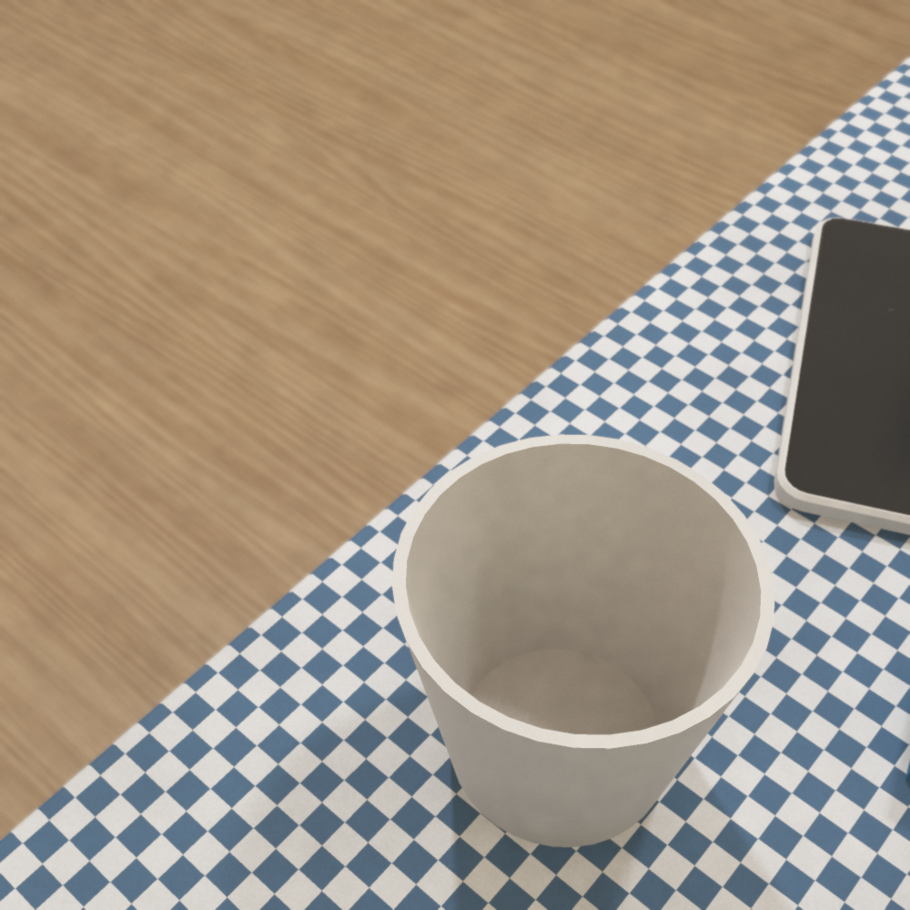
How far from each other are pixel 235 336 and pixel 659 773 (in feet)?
4.793

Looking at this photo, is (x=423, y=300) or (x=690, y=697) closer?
(x=690, y=697)

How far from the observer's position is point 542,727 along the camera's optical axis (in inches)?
13.19

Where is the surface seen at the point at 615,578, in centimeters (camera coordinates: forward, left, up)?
(32.9, -4.3, -3.3)

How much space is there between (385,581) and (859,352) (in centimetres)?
18.4

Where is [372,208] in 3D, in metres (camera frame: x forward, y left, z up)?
(1.861, 0.124, 0.372)

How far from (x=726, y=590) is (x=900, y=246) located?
0.225m

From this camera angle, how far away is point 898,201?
0.494 meters

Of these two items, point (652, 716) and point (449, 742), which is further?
point (652, 716)

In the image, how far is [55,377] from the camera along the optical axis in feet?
5.335

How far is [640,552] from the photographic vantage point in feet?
1.048

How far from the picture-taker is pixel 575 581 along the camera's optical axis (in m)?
0.334

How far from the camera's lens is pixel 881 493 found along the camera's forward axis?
384 mm

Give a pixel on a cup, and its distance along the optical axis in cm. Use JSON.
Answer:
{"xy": [578, 627], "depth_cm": 34.5}

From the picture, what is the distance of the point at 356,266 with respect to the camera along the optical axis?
5.820ft

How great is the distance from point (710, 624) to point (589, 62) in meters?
1.969

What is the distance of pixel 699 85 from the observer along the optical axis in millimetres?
2083

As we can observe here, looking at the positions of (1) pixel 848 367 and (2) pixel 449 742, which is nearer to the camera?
(2) pixel 449 742
